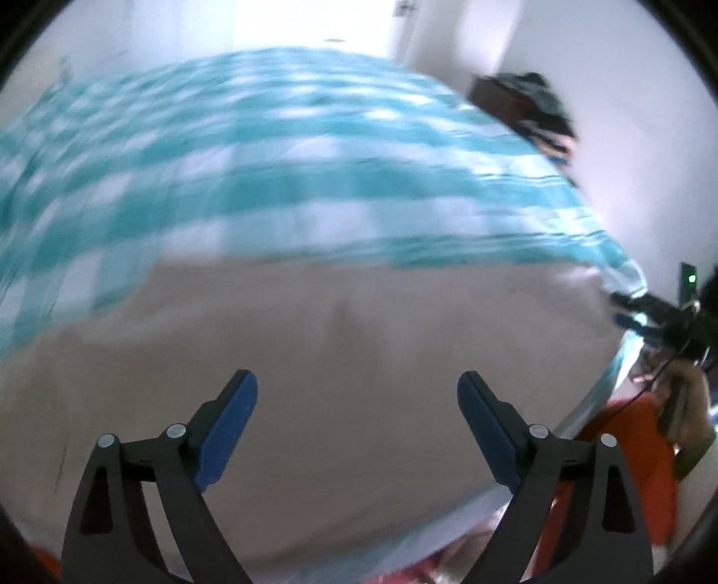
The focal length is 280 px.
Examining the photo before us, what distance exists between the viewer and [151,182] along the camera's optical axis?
11.78 inches

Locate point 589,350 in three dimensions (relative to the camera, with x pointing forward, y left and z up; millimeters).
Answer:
(236, -278, -63)

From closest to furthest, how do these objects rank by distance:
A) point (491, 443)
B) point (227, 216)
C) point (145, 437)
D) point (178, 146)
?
point (491, 443) < point (145, 437) < point (227, 216) < point (178, 146)

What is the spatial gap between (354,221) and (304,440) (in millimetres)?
235

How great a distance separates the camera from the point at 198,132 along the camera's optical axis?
14.90 inches

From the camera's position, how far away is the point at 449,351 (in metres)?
0.218

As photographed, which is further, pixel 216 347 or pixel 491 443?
pixel 216 347

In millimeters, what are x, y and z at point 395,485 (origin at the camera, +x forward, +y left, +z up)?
(149, -27, -123)

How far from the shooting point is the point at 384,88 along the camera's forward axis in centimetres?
65.3

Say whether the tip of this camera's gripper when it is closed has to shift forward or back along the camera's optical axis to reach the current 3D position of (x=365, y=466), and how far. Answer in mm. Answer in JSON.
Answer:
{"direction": "forward", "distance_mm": 28}

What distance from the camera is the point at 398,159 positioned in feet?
1.349

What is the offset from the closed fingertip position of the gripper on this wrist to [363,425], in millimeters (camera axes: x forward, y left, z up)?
(47, -6, -54)

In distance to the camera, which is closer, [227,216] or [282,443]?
[282,443]

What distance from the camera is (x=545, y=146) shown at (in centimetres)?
125.2

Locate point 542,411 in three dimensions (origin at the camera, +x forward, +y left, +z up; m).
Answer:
(0.185, -0.164, -0.100)

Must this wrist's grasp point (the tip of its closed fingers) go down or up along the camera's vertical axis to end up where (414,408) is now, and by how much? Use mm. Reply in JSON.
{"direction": "down", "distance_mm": 46}

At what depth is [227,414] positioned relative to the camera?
0.082 meters

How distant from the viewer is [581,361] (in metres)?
0.219

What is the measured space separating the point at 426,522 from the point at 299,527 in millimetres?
82

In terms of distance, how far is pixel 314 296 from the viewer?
0.794 feet

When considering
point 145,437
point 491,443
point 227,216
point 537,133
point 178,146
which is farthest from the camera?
point 537,133

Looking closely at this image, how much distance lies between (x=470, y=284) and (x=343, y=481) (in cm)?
22.1

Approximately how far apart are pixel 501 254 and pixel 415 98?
0.615m

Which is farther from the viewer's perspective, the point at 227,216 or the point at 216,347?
the point at 227,216

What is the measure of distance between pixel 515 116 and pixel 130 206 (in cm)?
201.5

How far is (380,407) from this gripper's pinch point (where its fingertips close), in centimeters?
7.4

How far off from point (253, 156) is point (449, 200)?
298 millimetres
